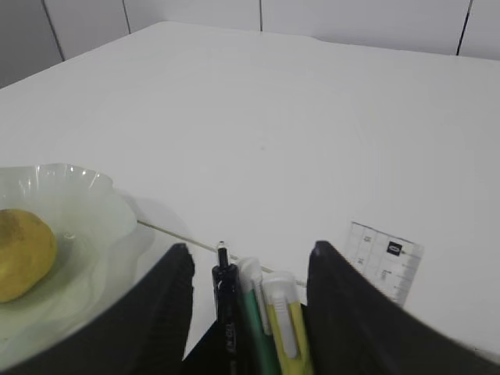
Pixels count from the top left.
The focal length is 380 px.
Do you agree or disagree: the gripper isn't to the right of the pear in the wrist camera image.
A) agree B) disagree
B) disagree

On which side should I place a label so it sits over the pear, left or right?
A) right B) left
B) left

